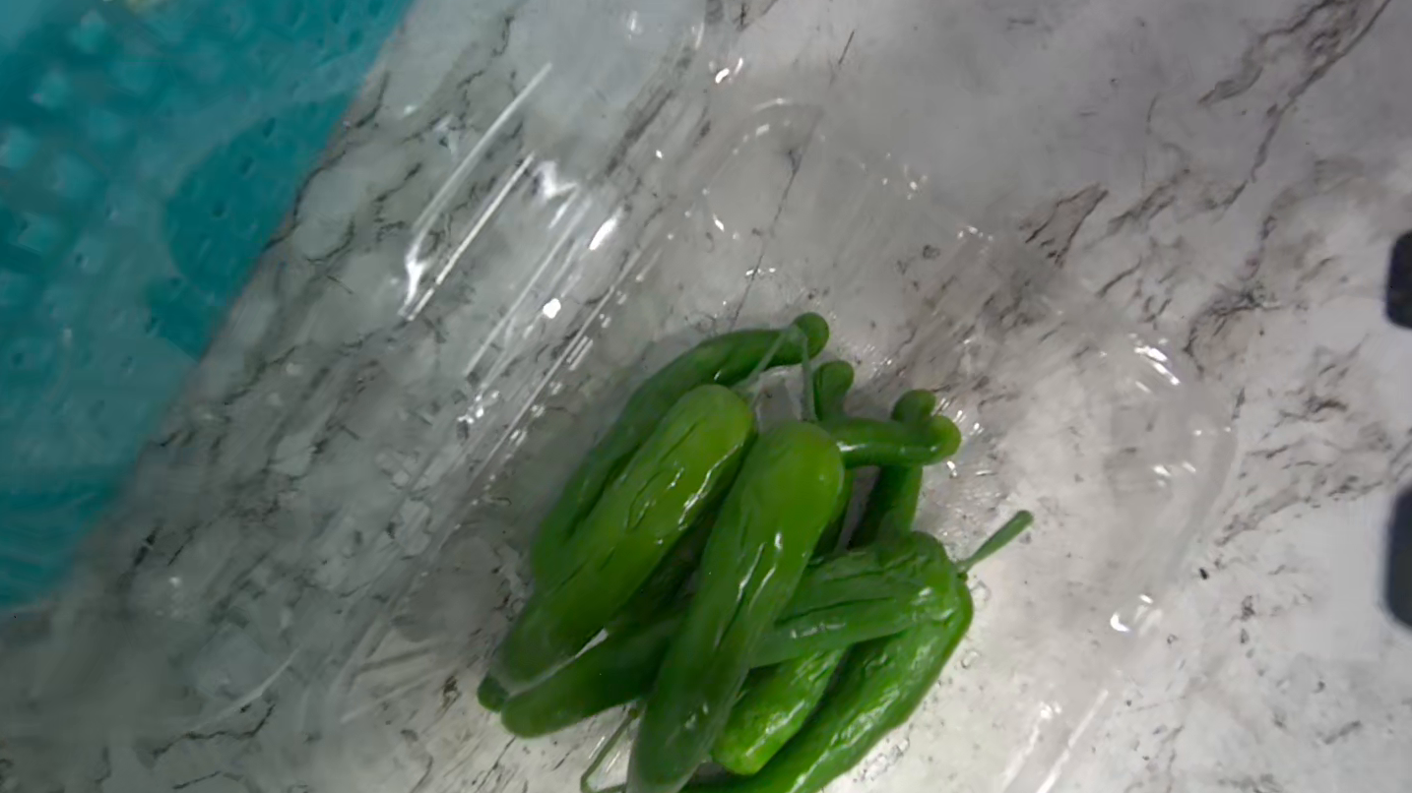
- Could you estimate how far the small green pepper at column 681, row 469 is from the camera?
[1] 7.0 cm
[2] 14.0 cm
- 2
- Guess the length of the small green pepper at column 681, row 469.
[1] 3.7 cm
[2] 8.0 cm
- 2
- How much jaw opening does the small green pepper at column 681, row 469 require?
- 1.8 cm
